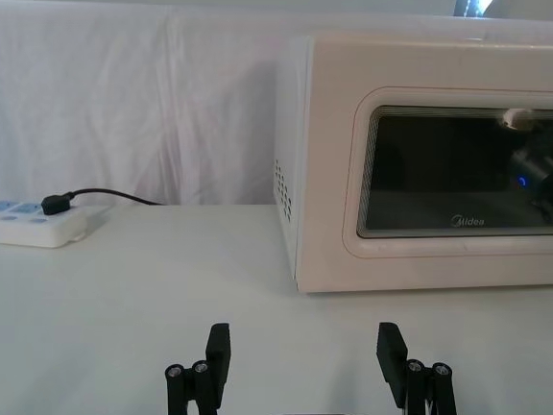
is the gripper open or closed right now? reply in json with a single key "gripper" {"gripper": "open"}
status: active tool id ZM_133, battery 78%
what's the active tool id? it's ZM_133
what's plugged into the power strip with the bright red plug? the plug is actually black, not red
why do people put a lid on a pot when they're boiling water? it keeps the heat in so the water boils faster.
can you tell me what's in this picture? a pale midea microwave sits on a white surface in front of a white cloth, with a power strip off to the left and two black gripper fingers at the bottom.
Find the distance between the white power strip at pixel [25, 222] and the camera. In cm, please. 49 centimetres
